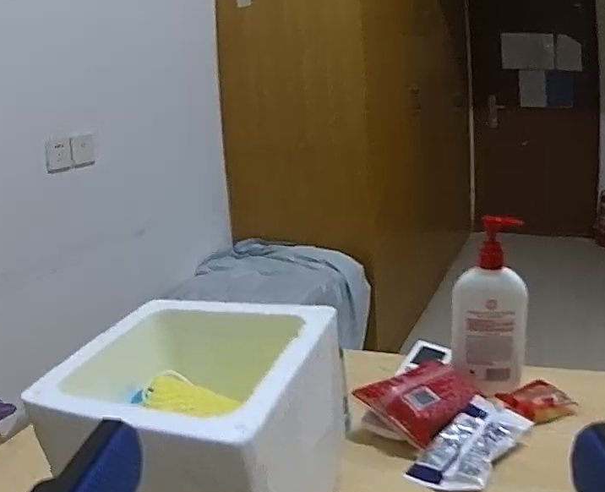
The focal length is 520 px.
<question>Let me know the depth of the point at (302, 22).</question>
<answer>1730 mm</answer>
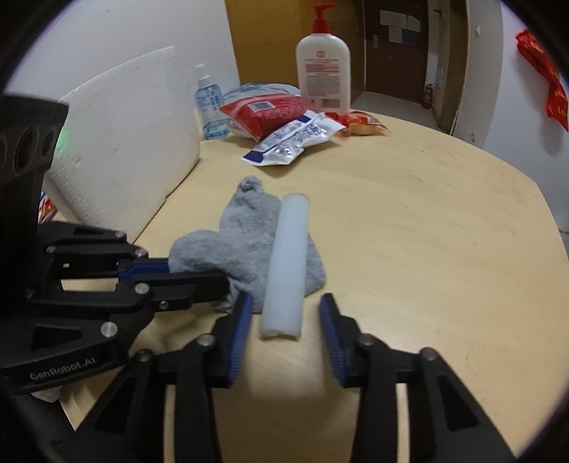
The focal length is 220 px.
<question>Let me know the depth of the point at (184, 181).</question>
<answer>236 mm</answer>
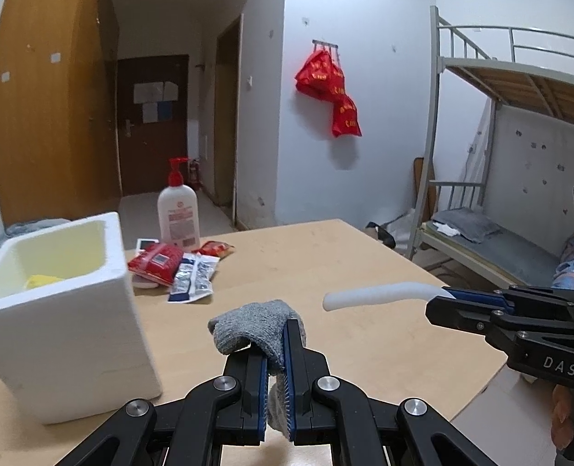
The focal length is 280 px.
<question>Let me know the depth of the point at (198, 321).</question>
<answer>379 mm</answer>
